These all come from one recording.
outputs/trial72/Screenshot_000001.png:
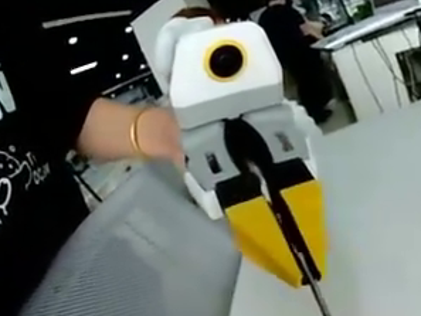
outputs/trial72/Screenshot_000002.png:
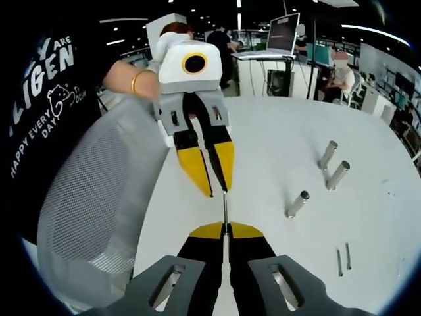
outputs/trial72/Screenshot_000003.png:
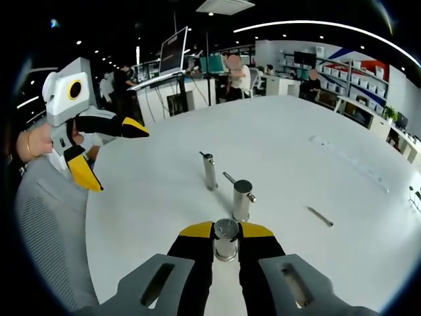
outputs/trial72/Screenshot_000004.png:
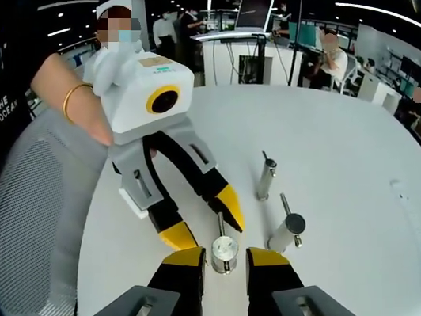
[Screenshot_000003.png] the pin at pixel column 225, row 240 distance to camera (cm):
9.6
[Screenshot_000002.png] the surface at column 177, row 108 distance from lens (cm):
14.5
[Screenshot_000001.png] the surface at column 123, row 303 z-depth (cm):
27.7
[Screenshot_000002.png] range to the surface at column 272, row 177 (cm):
24.3
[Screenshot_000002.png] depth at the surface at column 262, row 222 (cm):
19.0
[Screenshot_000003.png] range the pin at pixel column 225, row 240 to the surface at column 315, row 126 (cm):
51.1
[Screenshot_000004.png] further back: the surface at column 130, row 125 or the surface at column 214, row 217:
surface at column 214, row 217
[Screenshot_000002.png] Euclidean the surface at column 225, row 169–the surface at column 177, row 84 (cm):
11.0
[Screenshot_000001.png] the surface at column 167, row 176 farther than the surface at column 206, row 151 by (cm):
20.4
